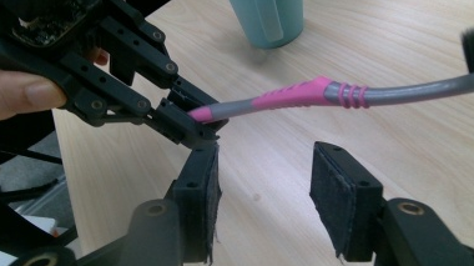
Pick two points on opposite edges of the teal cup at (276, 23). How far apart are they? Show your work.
Real size ≈ 6.9 cm
Edge pixels: (240, 23), (302, 23)
Size in the image = 302 − 240 = 62 px
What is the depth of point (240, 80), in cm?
30.1
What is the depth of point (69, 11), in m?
0.145
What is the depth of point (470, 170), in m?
0.178
